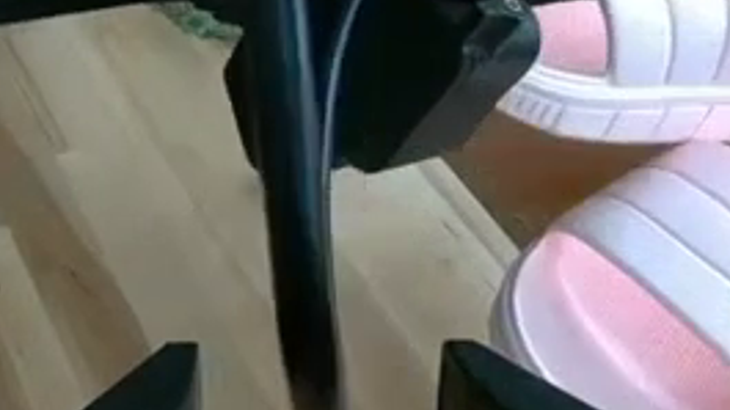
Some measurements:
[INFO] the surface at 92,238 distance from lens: 19.8 in
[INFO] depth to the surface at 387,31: 8.4 in
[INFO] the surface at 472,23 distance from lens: 8.1 in
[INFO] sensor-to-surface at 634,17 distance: 12.2 in
